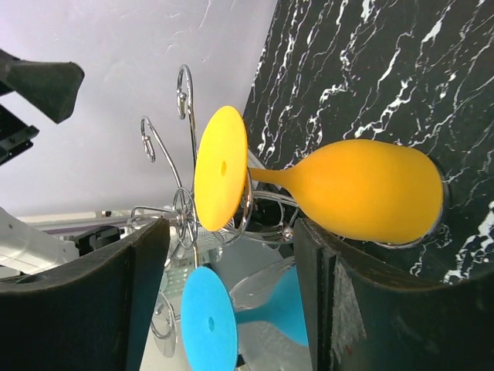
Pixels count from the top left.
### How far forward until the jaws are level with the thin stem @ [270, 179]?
approximately 5.1 cm

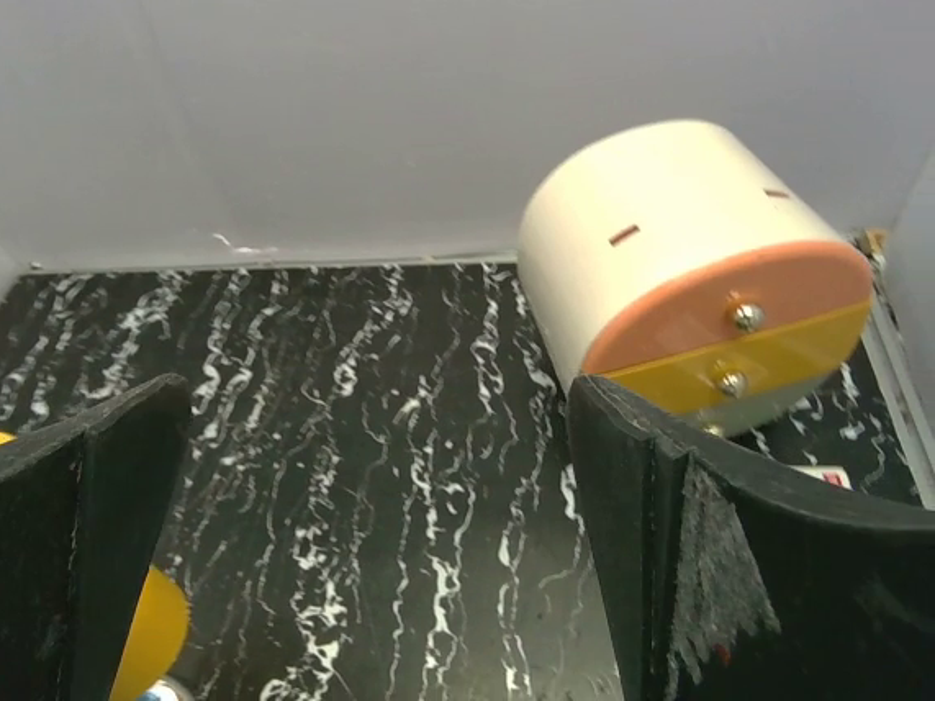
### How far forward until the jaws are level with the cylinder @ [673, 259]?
approximately 21.4 cm

